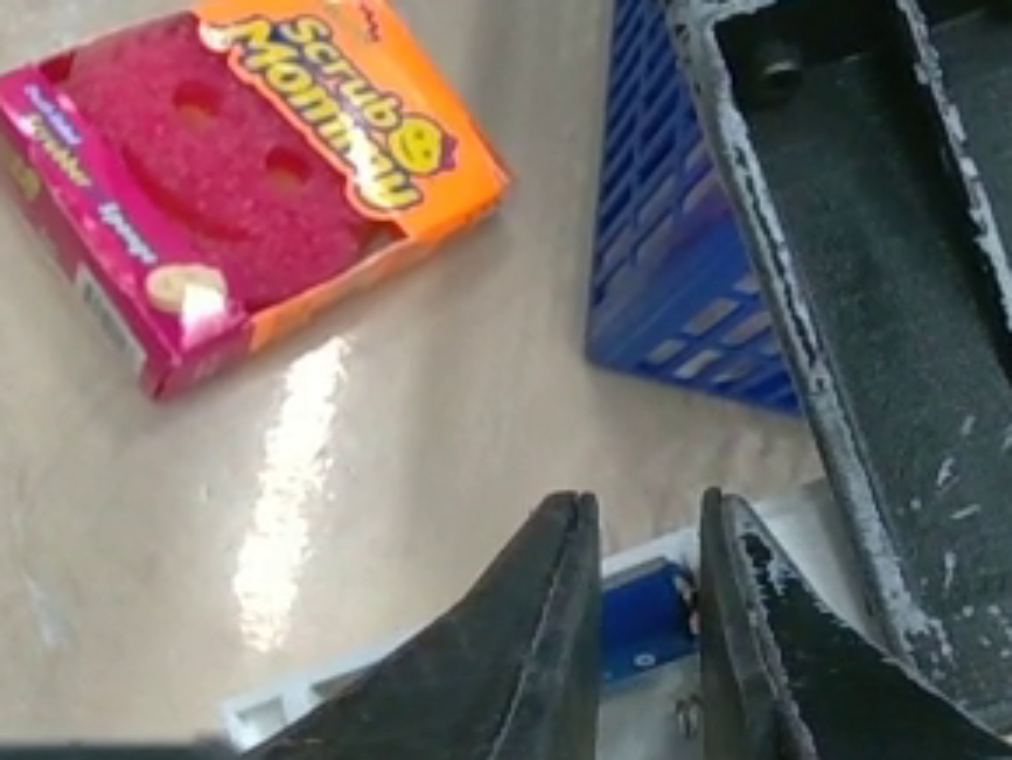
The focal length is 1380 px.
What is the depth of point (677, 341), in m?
0.483
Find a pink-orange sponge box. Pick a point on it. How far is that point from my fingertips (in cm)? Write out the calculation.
Where the fingertips would meet: pixel (648, 523), depth ≈ 14.9 cm
Pink-orange sponge box: pixel (239, 159), depth ≈ 43.8 cm
Ahead = object depth - fingertip depth = 43.8 - 14.9 = 28.9 cm
Right of the fingertips ≈ -13.3 cm
Down from the fingertips ≈ -8.1 cm
Total distance = sqrt(ahead^2 + right^2 + down^2) = sqrt(28.9^2 + (-13.3)^2 + (-8.1)^2) = 32.8 cm
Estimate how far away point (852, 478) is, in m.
0.145
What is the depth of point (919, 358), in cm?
14.8
